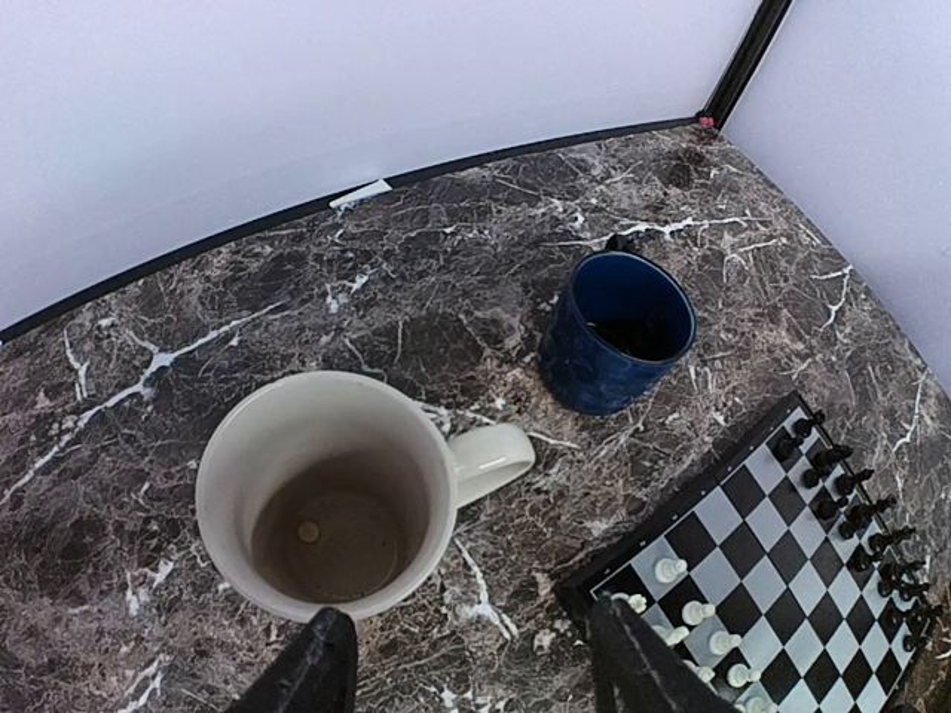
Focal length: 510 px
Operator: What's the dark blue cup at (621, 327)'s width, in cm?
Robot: 8.1 centimetres
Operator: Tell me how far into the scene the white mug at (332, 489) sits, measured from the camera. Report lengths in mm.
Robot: 281 millimetres
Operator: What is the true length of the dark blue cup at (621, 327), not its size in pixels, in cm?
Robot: 11.4 centimetres
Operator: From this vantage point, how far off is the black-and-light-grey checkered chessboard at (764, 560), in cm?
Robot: 29.9 centimetres
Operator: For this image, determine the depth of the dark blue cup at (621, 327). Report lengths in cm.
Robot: 37.0 centimetres
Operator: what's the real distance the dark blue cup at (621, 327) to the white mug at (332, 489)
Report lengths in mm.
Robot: 235 millimetres
